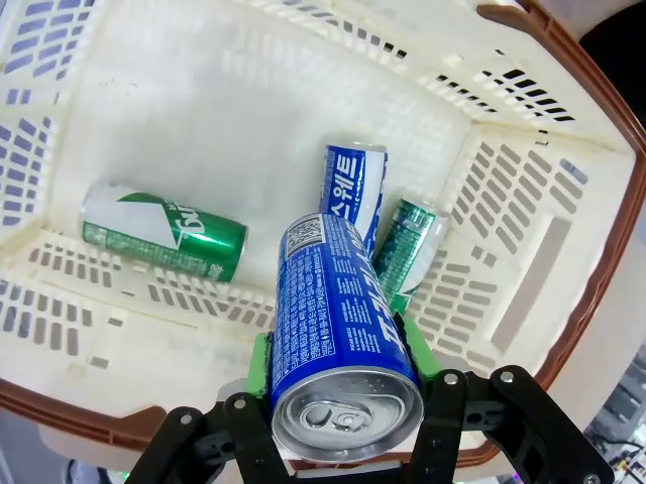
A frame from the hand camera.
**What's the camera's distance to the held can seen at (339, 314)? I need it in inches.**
Approximately 5.0 in.

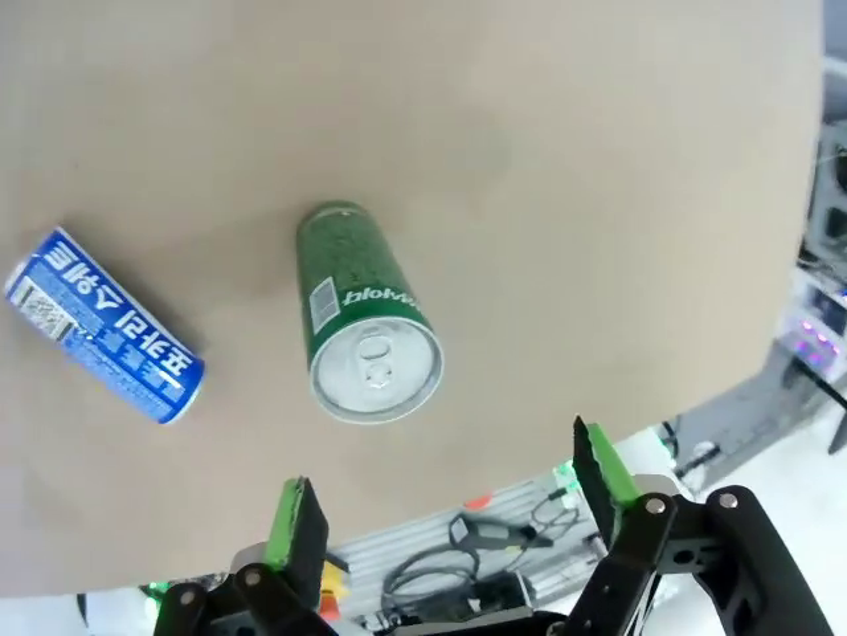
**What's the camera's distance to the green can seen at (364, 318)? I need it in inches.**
Approximately 6.6 in.

